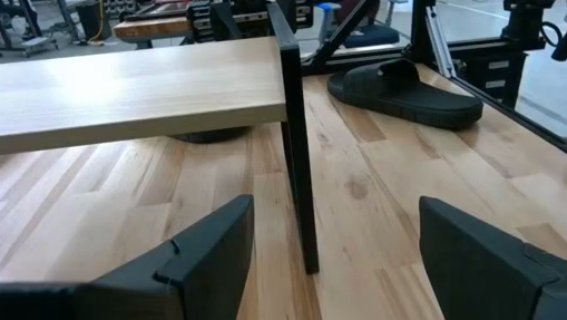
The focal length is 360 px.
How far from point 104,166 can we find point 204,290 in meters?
0.474

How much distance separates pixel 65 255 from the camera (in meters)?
0.347

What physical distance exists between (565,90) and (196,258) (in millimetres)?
3562

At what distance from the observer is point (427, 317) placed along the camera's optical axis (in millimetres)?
249

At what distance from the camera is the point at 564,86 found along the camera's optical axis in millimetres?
2792

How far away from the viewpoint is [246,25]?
55.7cm

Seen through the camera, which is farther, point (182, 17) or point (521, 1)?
point (182, 17)

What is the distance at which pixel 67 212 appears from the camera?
0.407 metres

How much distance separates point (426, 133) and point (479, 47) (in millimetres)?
405

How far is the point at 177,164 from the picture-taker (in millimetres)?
473

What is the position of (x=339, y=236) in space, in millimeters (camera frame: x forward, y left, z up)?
(326, -51, -70)

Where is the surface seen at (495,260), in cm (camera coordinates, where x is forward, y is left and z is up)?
(6.6, -4.1, -1.9)

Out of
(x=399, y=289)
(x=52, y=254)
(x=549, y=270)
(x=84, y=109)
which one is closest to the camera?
(x=549, y=270)

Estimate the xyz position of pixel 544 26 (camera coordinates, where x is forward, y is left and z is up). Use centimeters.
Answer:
(74.9, -58.1, 29.8)

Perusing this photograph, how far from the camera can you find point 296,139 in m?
0.225

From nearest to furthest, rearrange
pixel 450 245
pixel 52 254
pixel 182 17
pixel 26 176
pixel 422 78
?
pixel 450 245 < pixel 52 254 < pixel 26 176 < pixel 422 78 < pixel 182 17

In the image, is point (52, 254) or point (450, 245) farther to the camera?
point (52, 254)

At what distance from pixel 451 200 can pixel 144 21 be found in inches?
67.56

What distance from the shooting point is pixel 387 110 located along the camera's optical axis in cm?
53.2

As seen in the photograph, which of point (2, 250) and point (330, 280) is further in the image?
point (2, 250)

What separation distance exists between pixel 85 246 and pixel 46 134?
17.4cm

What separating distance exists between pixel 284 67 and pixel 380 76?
1.285 feet

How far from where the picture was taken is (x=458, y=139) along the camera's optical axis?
1.479 feet
